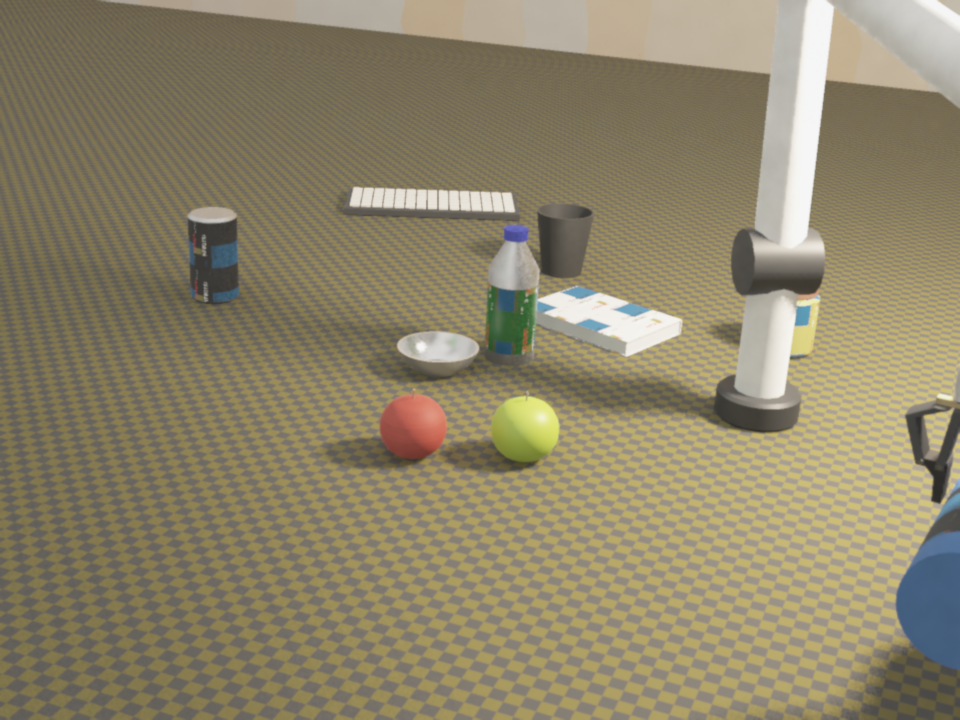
camera range to the bowl at pixel (438, 352): 5.4 feet
z offset the point at (767, 9) from the bottle at pixel (512, 301): 6.8 feet
far object the cup at pixel (563, 238) vs the point at (429, 201): the point at (429, 201)
depth order the book at pixel (605, 320) vs the point at (351, 189) - farther: the point at (351, 189)
camera-to-point at (542, 309) distance: 5.8 feet
the point at (521, 144) z-depth: 9.1 feet
